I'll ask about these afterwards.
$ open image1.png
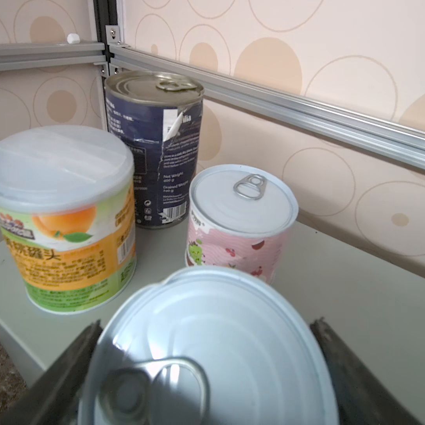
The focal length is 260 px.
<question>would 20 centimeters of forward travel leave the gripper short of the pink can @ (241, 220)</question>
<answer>Nope.</answer>
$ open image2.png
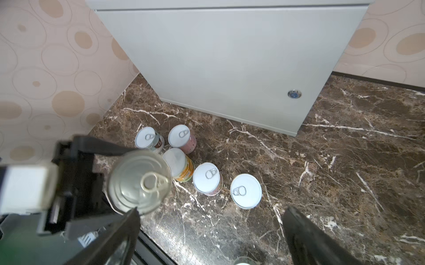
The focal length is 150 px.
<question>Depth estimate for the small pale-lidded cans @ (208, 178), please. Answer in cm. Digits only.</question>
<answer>39.7</answer>
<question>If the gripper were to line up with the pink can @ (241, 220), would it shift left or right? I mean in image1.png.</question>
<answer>right</answer>
